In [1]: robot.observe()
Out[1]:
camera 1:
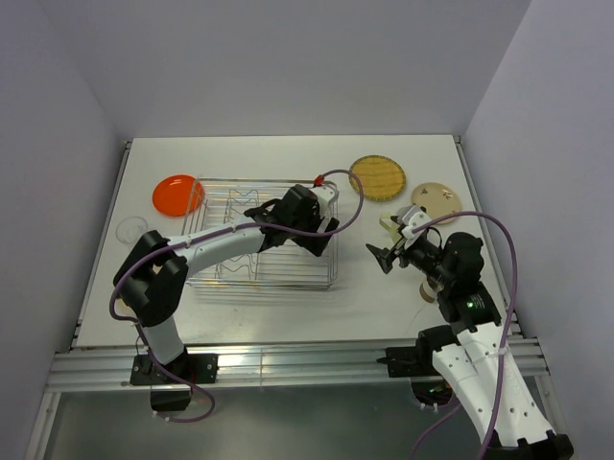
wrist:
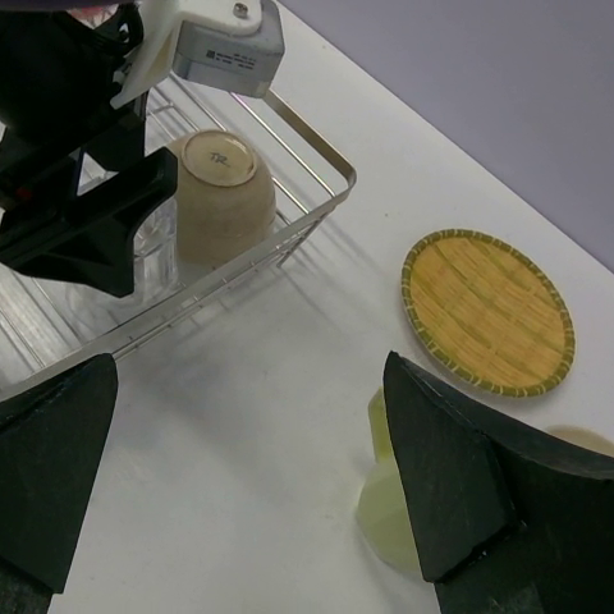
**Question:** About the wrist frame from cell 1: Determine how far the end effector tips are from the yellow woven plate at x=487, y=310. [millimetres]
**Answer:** 401

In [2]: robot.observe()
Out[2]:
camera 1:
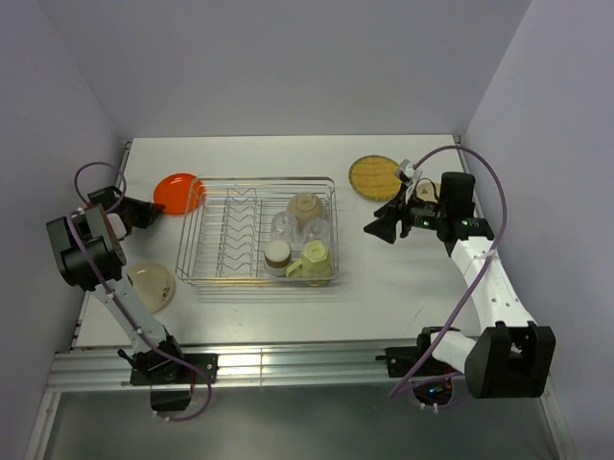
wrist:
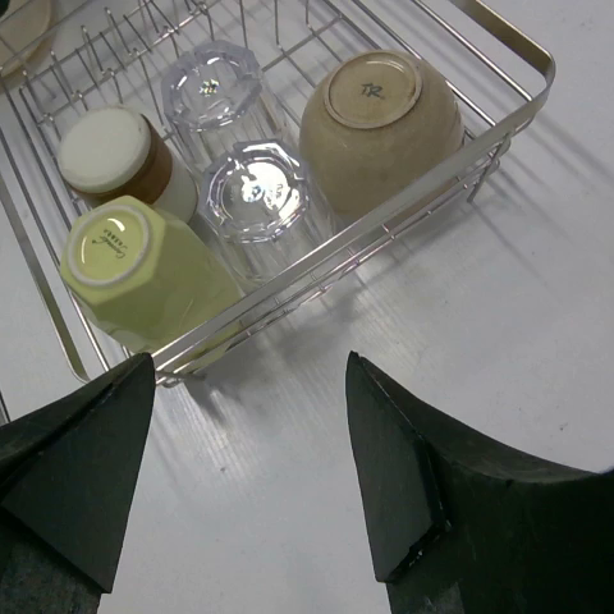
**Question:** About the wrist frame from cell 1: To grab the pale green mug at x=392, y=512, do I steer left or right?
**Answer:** right

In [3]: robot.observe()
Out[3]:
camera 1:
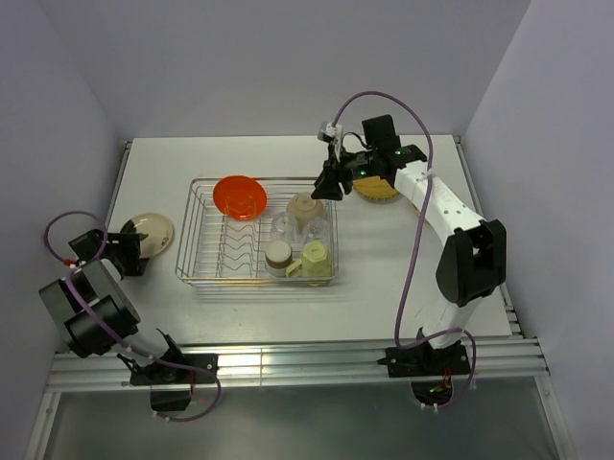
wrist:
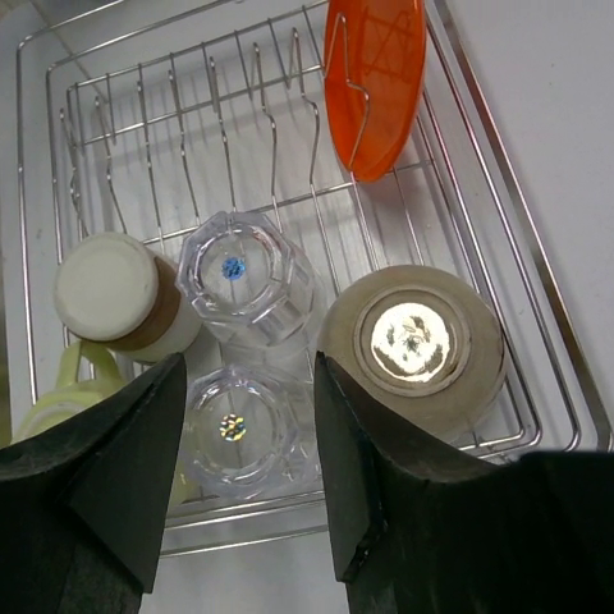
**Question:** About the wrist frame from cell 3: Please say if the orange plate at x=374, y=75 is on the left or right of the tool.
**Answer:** right

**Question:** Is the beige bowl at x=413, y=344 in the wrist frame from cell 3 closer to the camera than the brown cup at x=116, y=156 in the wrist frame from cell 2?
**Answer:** Yes

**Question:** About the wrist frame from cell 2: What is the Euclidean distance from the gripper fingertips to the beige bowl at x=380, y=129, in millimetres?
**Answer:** 208

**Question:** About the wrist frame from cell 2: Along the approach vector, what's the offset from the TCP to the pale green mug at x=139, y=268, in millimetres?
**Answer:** 94

